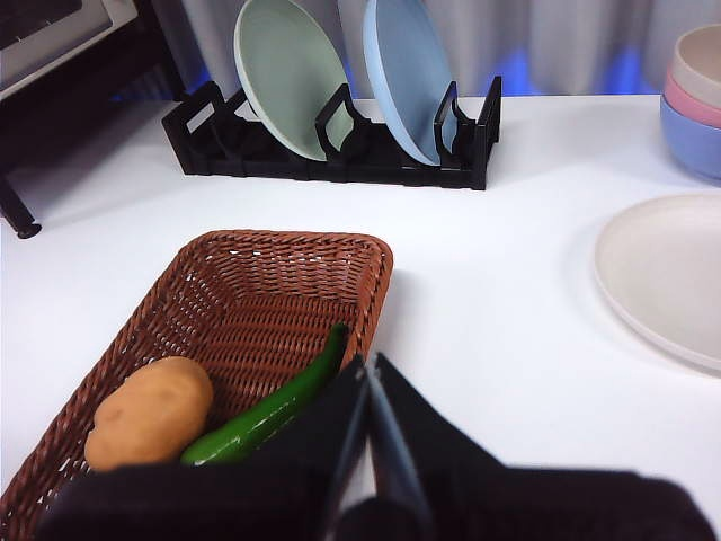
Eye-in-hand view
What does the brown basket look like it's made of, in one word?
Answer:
Wicker
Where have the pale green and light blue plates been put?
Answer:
They are standing upright in a black rack at the back of the table.
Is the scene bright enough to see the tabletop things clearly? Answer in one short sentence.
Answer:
Yes, the white tabletop is brightly lit and the things on it are easy to see.
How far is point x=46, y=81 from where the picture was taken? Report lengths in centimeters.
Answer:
68.5 cm
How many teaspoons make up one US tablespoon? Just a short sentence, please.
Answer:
One US tablespoon is equal to three teaspoons.
